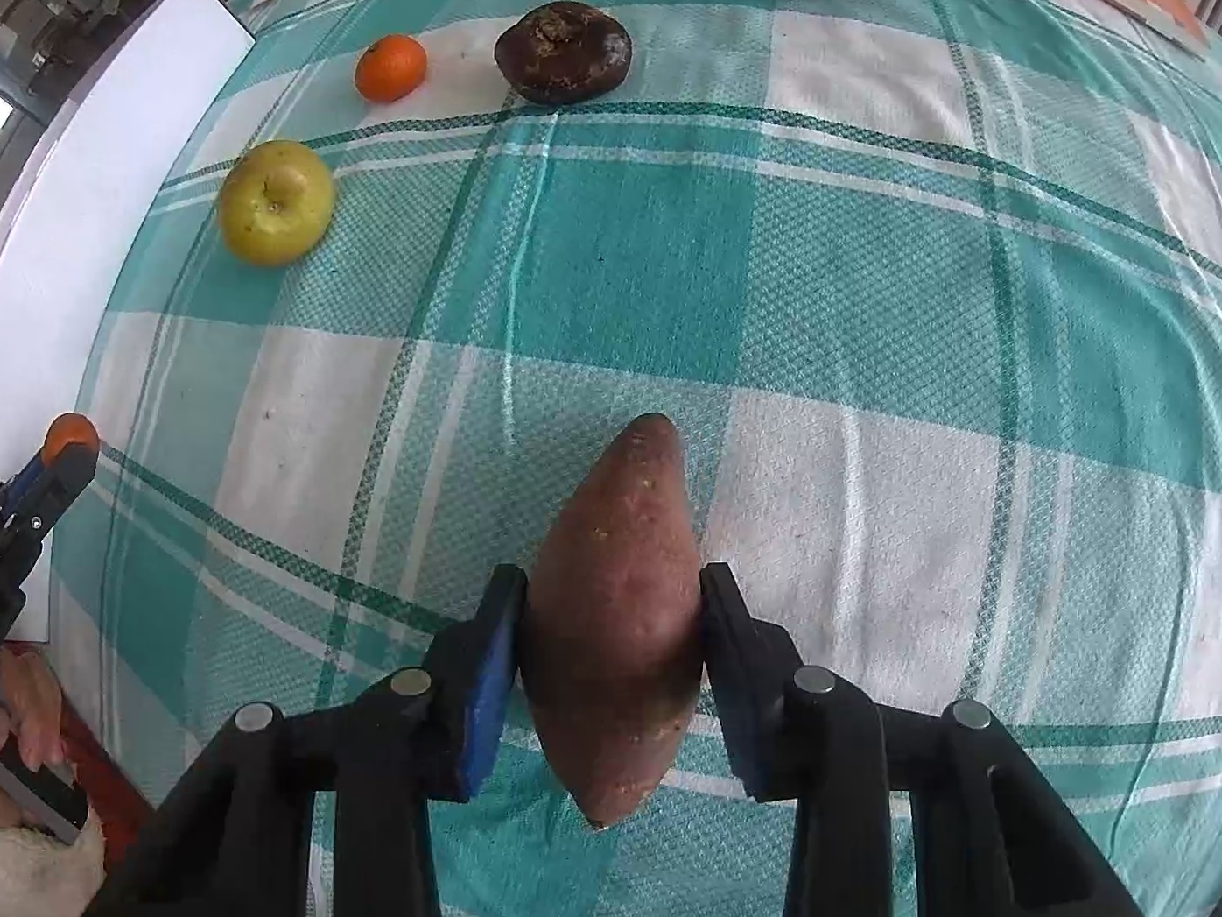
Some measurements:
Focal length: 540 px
The yellow fruit at <277, 195>: which way does the reddish-brown sweet potato have to move to get there, right or left?
A) right
B) left
B)
The yellow fruit at <277, 195> doesn't move, so does the reddish-brown sweet potato have to travel farther from the camera or closer to the camera to get to it?
A) closer
B) farther
B)
Would the gripper, opening to 6cm, be too small for the reddish-brown sweet potato?
A) Yes
B) No
B)
On the screen, to get to the yellow fruit at <277, 195>, which vertical direction does the reddish-brown sweet potato need to take?
A) down
B) up
B)
